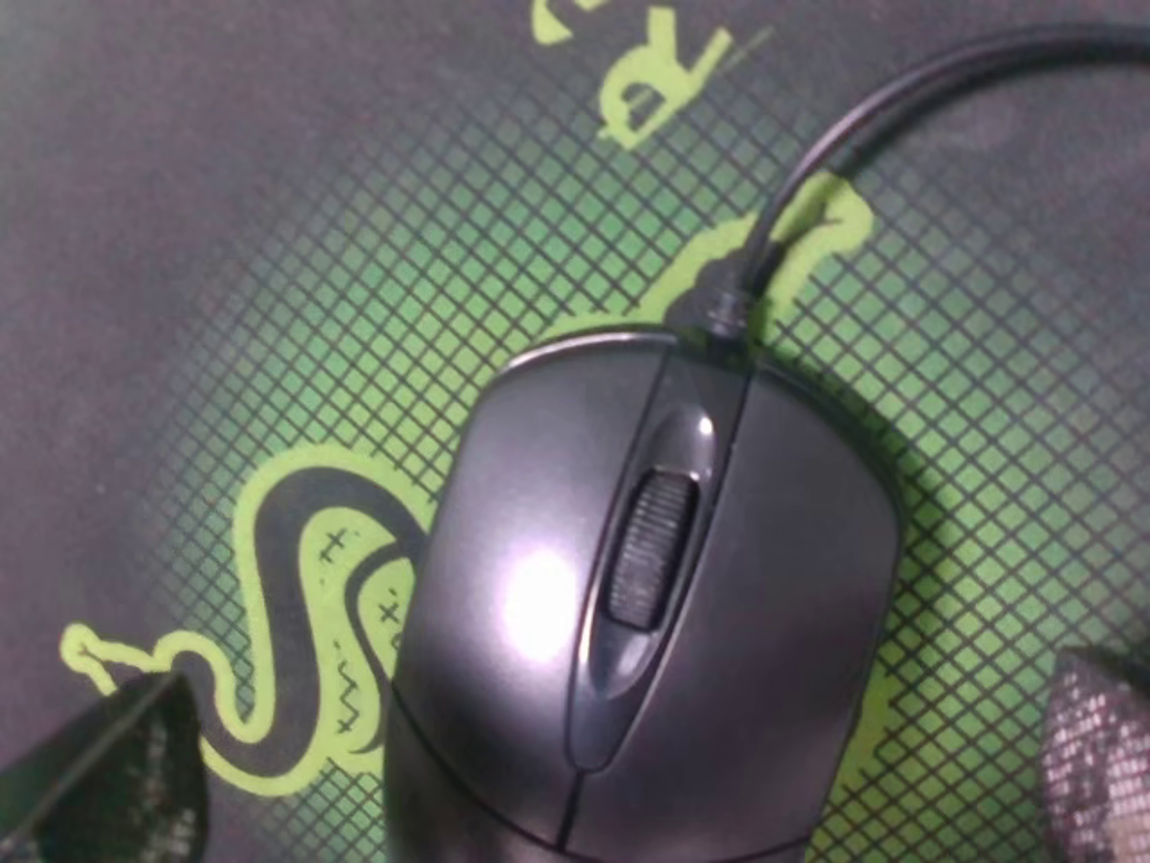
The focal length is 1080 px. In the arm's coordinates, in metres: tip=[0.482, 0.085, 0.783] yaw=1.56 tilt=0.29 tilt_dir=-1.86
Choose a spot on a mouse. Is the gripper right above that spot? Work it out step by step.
Mouse: pixel (645, 613)
Going straight down, the gripper lands at: (633, 669)
Offset right in the image: about 0.000 m
Offset up in the image: about 0.006 m
Image right, in the arm's axes = (cos(yaw), sin(yaw)) = (cos(1.56), sin(1.56)) = (0.011, 1.000)
Image up, in the arm's axes = (-sin(yaw), cos(yaw)) = (-1.000, 0.011)
Move = offset right * image right + offset up * image up = 0.000 * (0.011, 1.000) + 0.006 * (-1.000, 0.011) = (-0.006, 0.000) m
Goal = tip + move = (0.482, 0.085) + (-0.006, 0.000) = (0.476, 0.085) m
Length of the move = sqrt((-0.006)^2 + 0.000^2) = 0.006 m
Lined up (within 0.02 m)? 0.006 < 0.02, so yes
